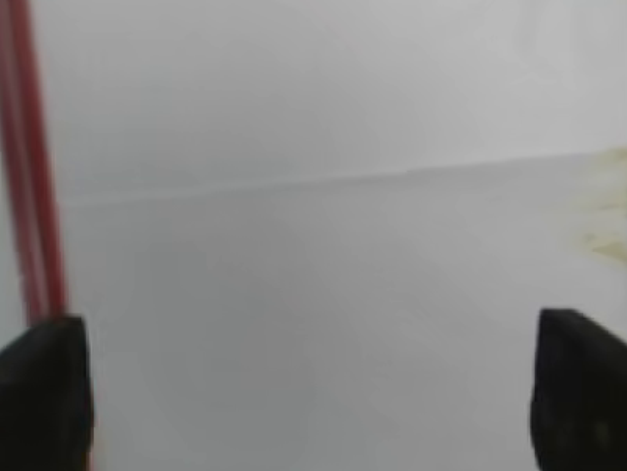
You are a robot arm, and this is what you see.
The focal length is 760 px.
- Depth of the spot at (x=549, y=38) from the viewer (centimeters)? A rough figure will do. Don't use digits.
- nineteen centimetres
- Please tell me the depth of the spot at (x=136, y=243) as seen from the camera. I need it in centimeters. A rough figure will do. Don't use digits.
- twenty centimetres
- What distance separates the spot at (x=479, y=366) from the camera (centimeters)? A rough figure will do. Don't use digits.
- twenty-two centimetres
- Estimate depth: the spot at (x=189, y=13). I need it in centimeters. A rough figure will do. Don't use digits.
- eighteen centimetres
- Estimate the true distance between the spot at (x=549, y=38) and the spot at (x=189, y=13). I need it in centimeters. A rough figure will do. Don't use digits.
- nine centimetres
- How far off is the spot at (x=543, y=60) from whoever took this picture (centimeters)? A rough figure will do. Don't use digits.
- nineteen centimetres
